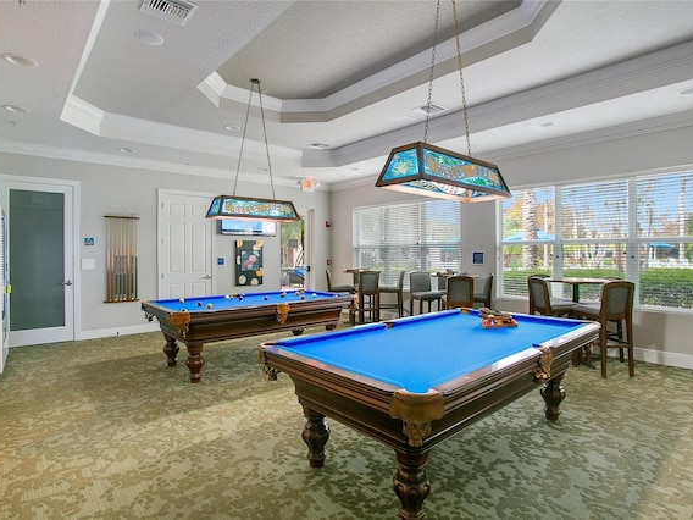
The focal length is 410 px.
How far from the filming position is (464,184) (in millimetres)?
2825

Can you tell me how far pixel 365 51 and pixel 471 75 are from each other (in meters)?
1.10

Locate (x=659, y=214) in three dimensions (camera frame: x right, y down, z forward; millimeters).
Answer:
(3798, -555, 4853)

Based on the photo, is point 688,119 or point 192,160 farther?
point 192,160

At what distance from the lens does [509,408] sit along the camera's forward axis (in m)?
3.45

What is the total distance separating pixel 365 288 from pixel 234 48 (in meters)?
4.53

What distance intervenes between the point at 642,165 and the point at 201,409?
5606 mm

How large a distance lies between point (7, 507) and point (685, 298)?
248 inches

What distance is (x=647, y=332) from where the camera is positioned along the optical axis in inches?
191

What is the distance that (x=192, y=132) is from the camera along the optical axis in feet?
20.0

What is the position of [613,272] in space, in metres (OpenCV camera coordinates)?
(3.48, 0.17, 5.23)

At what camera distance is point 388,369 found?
6.63ft

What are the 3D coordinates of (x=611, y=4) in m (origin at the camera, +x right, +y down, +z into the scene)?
(1.96, -1.89, 2.96)

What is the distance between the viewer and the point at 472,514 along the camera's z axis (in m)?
2.05

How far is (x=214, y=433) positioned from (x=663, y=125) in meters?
5.73

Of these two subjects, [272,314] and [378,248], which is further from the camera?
[378,248]

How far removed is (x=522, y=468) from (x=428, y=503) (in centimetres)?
74

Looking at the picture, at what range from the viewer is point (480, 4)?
3.41 meters

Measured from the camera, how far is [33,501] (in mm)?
2230

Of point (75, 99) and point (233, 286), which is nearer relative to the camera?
point (75, 99)

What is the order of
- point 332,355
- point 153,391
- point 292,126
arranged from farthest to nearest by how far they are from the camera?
point 292,126 > point 153,391 > point 332,355

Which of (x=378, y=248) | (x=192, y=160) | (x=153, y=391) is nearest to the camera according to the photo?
(x=153, y=391)

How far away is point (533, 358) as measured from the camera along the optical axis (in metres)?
2.18
